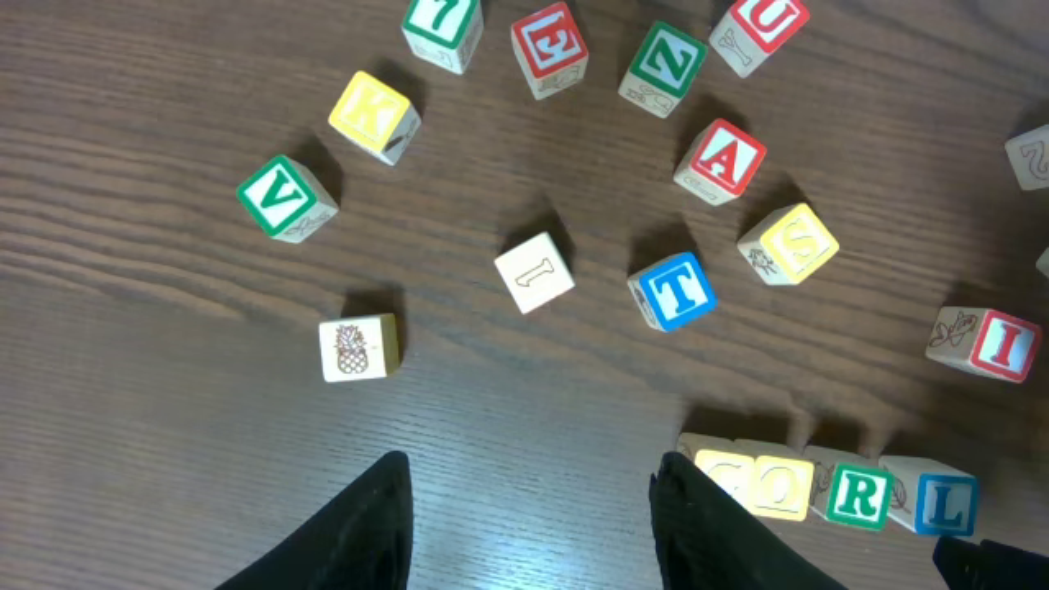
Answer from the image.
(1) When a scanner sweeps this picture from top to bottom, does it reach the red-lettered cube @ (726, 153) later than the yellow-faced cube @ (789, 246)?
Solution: no
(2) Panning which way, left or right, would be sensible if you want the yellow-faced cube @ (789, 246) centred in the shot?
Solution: right
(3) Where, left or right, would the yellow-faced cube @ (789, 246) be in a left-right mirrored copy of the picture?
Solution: left
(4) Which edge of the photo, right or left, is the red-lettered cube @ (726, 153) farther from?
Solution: left
